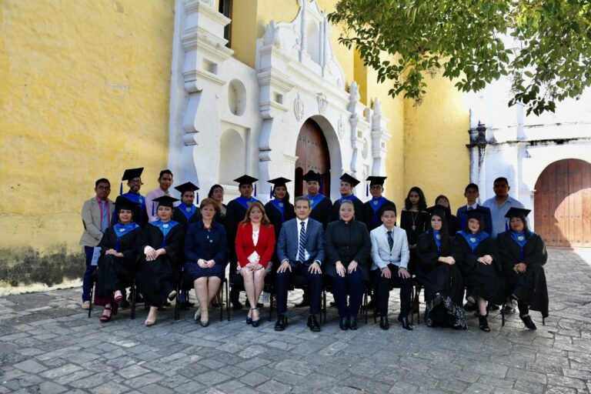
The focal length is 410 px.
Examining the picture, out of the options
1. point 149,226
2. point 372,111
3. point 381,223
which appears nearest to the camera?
point 149,226

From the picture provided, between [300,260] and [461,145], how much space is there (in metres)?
15.2

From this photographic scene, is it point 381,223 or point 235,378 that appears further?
point 381,223

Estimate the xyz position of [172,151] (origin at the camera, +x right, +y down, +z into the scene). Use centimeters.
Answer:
(-236, -86, 781)

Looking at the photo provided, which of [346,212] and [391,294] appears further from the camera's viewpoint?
[391,294]

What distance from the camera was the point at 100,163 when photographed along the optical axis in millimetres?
6609

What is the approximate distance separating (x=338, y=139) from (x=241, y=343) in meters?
9.96

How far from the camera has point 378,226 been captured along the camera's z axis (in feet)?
18.5

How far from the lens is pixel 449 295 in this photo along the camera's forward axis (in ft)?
15.9

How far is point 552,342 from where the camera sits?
14.3ft

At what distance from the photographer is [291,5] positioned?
11219 millimetres

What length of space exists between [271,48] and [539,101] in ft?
19.2

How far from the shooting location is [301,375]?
10.7 ft

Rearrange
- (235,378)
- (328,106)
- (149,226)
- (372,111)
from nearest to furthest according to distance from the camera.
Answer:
(235,378)
(149,226)
(328,106)
(372,111)

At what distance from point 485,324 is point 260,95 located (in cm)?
715

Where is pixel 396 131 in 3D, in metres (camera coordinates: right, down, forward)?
(4.57, -2.94, 18.39)

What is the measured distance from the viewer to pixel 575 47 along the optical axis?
18.8 ft

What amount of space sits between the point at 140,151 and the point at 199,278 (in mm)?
3399

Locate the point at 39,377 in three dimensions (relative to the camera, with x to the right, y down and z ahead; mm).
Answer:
(-1969, 1389, 3131)

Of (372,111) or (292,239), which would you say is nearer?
(292,239)

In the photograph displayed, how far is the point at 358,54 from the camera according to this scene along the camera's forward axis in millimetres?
15258

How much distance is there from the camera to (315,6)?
12234 mm

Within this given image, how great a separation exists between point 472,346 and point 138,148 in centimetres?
602
